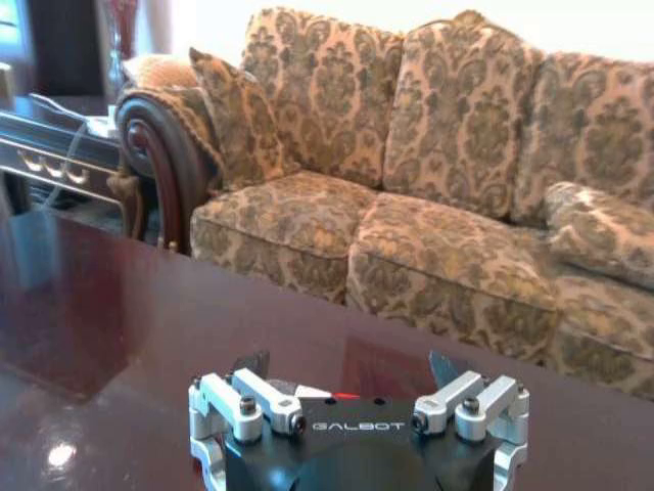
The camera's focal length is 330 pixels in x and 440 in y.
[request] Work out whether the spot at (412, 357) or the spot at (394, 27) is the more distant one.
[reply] The spot at (394, 27).
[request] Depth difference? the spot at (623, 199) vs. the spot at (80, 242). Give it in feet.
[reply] 1.9 ft.
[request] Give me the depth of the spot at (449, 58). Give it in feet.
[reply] 4.5 ft.
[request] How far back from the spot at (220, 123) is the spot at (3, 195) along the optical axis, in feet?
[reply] 1.0 ft.
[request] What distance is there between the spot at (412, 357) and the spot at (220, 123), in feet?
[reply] 3.1 ft.
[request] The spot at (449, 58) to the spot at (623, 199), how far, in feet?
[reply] 2.5 ft.
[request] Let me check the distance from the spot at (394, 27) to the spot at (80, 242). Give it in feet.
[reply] 5.0 ft.
